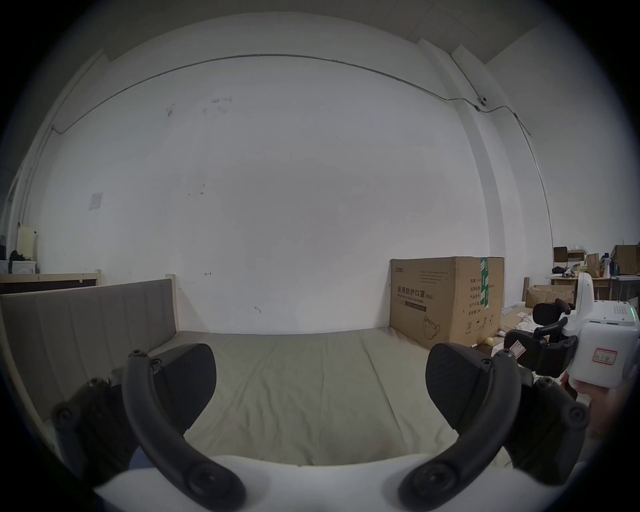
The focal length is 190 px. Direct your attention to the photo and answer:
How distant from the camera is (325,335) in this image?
1.157 meters

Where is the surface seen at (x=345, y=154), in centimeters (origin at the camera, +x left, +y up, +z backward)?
(-18.9, 78.1, -130.1)

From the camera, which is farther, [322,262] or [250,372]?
[322,262]

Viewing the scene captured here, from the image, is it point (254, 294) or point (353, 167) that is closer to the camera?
point (254, 294)

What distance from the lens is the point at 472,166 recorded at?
1609mm

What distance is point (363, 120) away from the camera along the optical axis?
4.432 feet

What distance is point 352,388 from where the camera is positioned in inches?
22.58

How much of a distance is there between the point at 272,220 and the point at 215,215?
0.395 metres

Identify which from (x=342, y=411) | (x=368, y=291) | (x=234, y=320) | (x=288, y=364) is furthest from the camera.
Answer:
(x=368, y=291)

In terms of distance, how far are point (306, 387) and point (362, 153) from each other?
1535 millimetres

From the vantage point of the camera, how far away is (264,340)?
1.032 meters

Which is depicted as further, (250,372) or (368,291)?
(368,291)

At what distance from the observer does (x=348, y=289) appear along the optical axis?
49.80 inches

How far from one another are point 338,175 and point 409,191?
61.6 centimetres

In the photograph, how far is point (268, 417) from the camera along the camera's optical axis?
1.349 feet

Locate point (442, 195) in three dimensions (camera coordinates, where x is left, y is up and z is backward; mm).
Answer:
(-1131, 569, -1466)

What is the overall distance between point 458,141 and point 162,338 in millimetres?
3268

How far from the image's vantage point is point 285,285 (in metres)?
1.189

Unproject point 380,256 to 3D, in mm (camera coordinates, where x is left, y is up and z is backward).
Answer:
(-432, 3, -1318)

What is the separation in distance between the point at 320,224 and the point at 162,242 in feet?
3.721

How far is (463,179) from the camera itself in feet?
5.084

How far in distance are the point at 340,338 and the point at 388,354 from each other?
341 mm

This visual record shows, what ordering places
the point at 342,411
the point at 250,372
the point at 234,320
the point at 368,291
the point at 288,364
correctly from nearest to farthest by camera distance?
the point at 342,411
the point at 250,372
the point at 288,364
the point at 234,320
the point at 368,291
